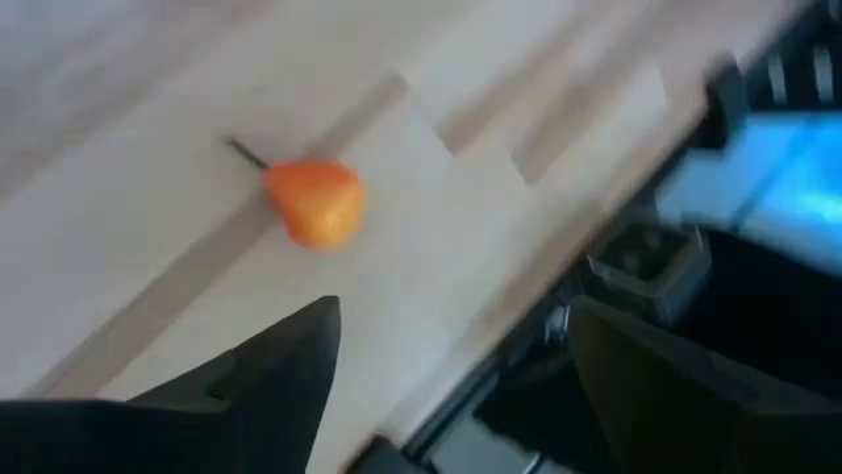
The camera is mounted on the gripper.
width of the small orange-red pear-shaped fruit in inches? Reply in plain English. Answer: The small orange-red pear-shaped fruit measures 1.1 in across.
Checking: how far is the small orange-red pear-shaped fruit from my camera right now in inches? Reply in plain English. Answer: From the viewpoint of this photo, the small orange-red pear-shaped fruit is 5.5 in away.
